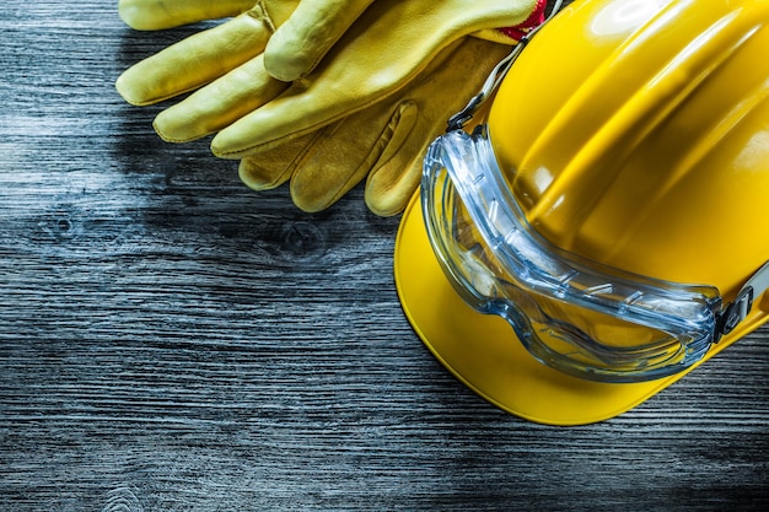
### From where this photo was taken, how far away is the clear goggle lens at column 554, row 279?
52.5 cm.

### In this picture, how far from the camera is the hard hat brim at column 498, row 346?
The hard hat brim at column 498, row 346 sits about 61.9 cm away.

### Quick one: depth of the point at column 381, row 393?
Maybe 64.7 cm.

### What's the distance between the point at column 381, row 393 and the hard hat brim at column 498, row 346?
Approximately 7.3 cm.

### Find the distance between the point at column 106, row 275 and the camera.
64.8 cm.

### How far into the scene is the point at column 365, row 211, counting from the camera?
About 65.2 cm from the camera.

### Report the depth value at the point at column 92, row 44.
Roughly 65.2 cm from the viewpoint.

